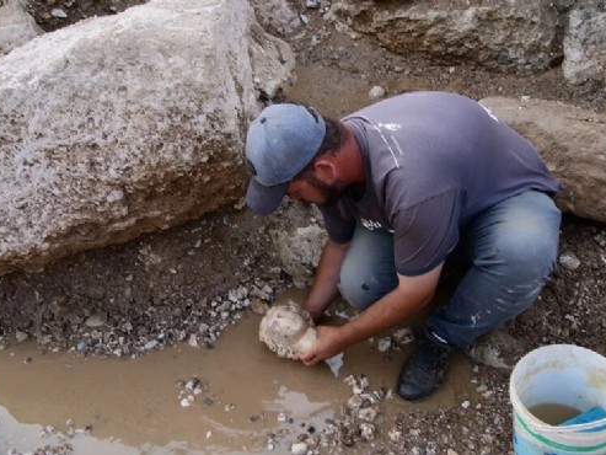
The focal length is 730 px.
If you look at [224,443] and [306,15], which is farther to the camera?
[306,15]

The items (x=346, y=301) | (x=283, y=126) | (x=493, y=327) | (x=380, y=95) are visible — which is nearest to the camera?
(x=283, y=126)

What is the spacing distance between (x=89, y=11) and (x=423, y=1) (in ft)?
6.20

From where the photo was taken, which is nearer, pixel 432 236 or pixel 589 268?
pixel 432 236

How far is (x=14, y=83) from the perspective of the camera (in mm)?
2854

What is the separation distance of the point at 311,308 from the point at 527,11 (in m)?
2.00

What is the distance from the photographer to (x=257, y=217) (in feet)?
11.2

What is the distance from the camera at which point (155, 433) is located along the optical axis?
2938 mm

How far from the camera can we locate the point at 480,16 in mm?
3881

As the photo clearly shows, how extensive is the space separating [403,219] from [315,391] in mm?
995

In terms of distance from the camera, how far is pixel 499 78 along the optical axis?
4.02 meters

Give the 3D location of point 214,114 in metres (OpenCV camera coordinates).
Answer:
(-0.35, -0.44, 2.89)

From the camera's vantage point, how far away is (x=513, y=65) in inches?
157

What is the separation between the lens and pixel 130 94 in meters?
2.83

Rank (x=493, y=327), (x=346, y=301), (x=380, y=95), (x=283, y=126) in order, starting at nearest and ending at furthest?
(x=283, y=126)
(x=493, y=327)
(x=346, y=301)
(x=380, y=95)

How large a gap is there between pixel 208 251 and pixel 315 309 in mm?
577

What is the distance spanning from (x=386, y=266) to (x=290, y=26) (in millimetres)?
1837

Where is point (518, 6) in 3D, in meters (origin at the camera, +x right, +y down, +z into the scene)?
(1.14, -1.17, 3.85)

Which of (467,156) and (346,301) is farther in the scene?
(346,301)

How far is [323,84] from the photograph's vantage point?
13.0 feet

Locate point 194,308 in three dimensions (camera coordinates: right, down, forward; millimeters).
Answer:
(-491, 366, 3324)

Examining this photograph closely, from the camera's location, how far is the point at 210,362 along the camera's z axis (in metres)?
3.16

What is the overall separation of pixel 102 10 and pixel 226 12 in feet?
4.38
